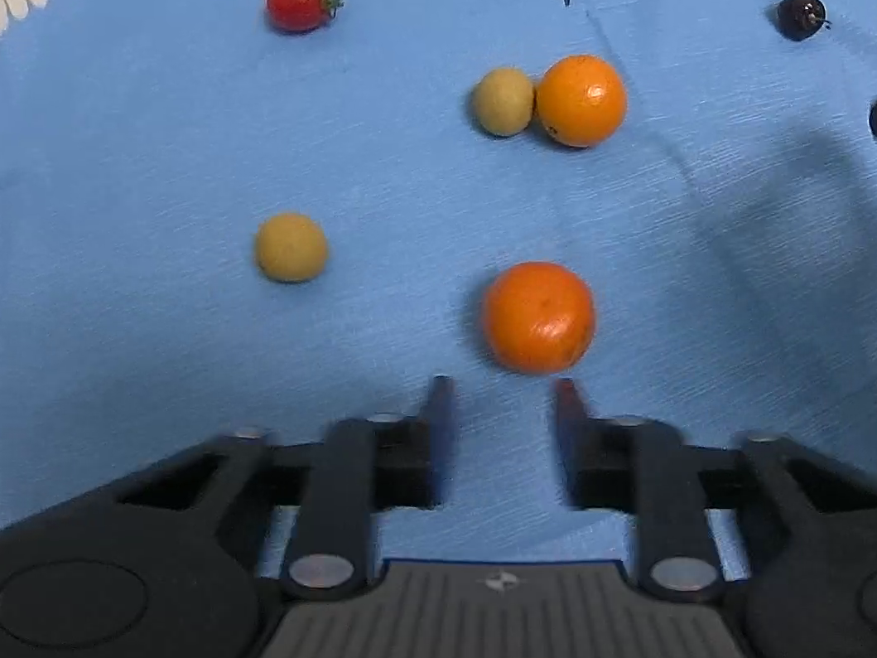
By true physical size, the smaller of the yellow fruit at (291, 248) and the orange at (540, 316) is the yellow fruit.
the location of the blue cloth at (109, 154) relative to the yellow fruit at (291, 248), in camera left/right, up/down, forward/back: 103 millimeters to the left, 42 millimeters up and 25 millimeters forward
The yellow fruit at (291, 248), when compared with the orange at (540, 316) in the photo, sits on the left.
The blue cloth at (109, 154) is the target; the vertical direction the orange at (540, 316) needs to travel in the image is up.
